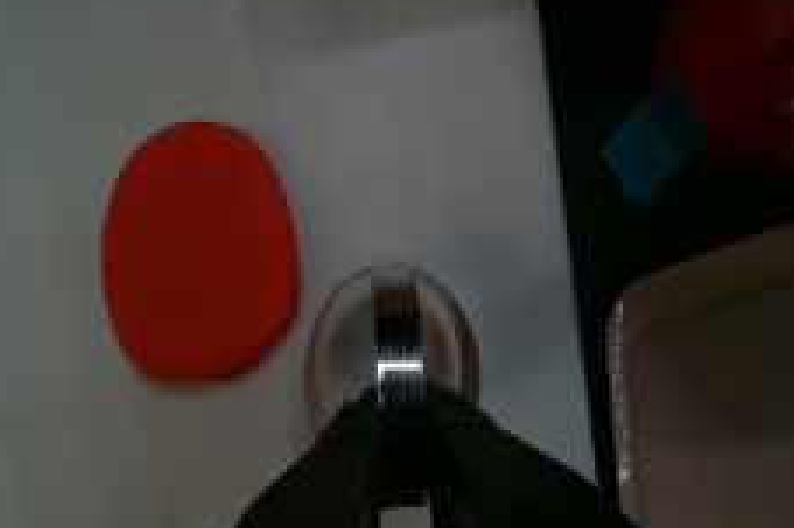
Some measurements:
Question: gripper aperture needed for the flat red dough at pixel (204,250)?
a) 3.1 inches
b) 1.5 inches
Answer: a) 3.1 inches

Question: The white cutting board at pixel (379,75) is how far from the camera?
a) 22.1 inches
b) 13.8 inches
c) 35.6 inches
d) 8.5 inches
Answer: d) 8.5 inches

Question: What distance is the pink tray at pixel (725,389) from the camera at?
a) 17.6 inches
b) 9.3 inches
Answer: b) 9.3 inches

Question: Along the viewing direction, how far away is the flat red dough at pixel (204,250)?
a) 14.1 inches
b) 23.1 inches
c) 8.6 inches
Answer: c) 8.6 inches

